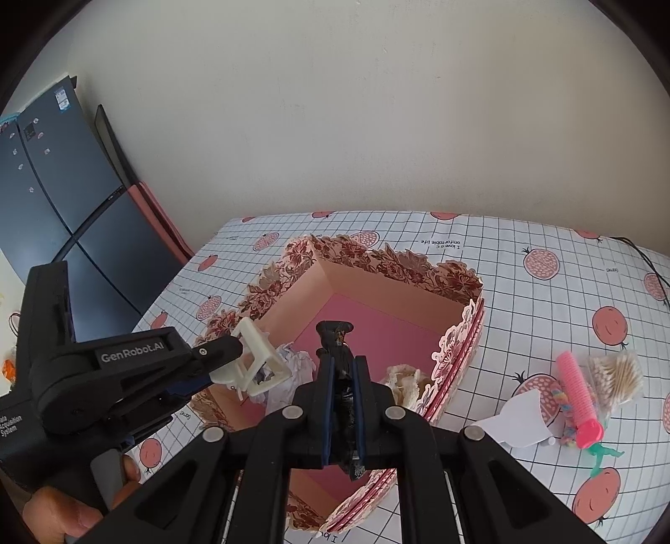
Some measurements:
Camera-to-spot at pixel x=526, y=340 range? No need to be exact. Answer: 24 cm
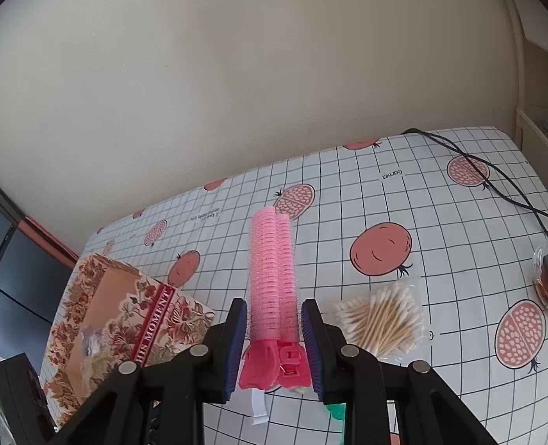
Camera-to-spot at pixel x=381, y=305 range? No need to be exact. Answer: 18 cm
